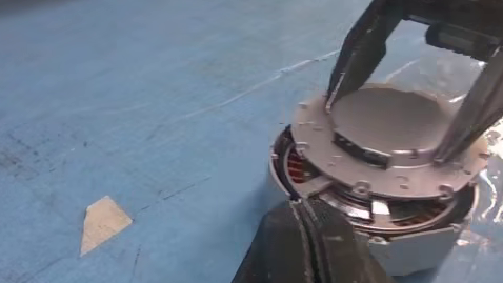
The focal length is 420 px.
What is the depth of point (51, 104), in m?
0.274
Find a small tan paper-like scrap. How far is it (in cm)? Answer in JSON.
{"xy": [105, 221], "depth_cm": 19.8}
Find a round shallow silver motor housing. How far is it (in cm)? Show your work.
Position in the image: (360, 156)
Edge pixels: (302, 103), (466, 223)
Apparent size = sqrt((466 - 302)**2 + (223 - 103)**2) = 203 px
Real size ~ 9.5 cm
Depth = focal length * real size / apparent size = 420 * 9.5 / 203 = 19.7 cm
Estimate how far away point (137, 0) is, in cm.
43.2
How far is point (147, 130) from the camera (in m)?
0.255
